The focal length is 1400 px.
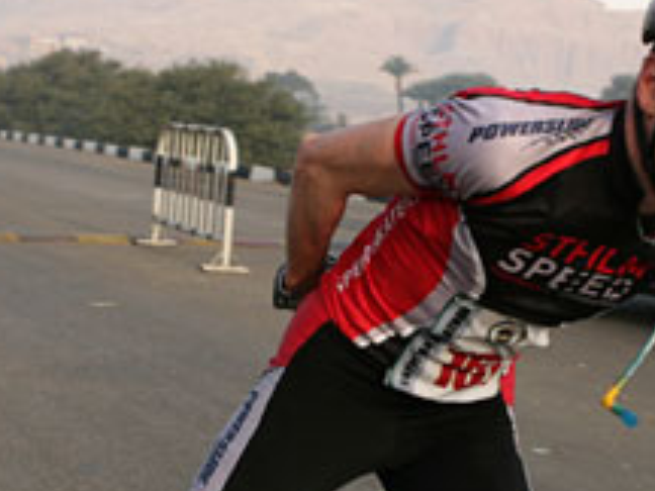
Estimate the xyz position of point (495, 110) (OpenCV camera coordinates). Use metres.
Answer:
(0.31, -0.25, 2.60)

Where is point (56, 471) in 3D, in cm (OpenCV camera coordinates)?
(-112, 94, 594)

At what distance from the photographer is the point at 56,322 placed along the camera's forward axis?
991 cm

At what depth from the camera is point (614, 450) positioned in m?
6.78

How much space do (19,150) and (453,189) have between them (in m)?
41.7

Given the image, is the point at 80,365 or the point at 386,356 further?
the point at 80,365

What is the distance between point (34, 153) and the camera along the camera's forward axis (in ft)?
135

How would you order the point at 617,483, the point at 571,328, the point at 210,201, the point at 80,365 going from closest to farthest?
1. the point at 617,483
2. the point at 80,365
3. the point at 571,328
4. the point at 210,201

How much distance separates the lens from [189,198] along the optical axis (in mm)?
15206

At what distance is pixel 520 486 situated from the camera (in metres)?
2.72

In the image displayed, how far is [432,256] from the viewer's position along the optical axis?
2700mm

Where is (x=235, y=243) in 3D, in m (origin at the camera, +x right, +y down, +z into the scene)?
(-1.05, -0.01, 16.44)

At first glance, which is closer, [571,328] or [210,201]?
[571,328]

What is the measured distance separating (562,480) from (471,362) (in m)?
3.61

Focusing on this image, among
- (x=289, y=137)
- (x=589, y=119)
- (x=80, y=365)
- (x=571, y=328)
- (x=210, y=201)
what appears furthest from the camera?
(x=289, y=137)

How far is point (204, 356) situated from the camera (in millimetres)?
8923

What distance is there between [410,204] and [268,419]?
510 mm

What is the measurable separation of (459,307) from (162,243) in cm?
1294

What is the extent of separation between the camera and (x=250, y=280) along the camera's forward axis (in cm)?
1307

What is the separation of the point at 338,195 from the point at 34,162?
3216 cm

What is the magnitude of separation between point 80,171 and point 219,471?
29.1m

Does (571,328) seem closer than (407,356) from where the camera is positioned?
No

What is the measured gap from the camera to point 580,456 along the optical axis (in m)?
6.64
